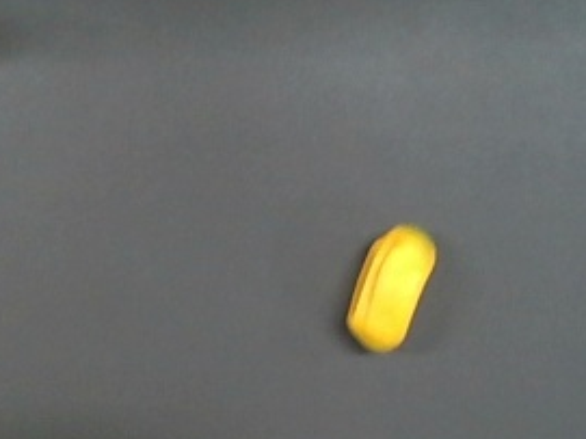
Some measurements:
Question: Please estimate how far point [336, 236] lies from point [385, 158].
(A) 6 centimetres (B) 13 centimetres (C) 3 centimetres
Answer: A

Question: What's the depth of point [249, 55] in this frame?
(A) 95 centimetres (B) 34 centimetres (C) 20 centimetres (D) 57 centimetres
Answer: D

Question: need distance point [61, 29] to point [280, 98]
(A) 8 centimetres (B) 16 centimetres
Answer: B

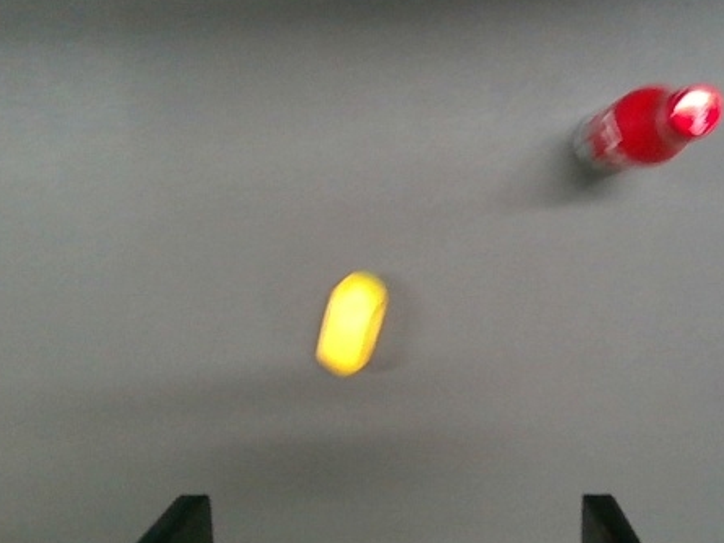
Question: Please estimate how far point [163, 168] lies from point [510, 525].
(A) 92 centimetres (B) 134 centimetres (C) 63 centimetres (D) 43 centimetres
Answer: D

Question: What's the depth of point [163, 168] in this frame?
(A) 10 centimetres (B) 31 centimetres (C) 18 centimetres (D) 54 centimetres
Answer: D

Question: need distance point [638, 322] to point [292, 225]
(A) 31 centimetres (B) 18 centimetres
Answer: A

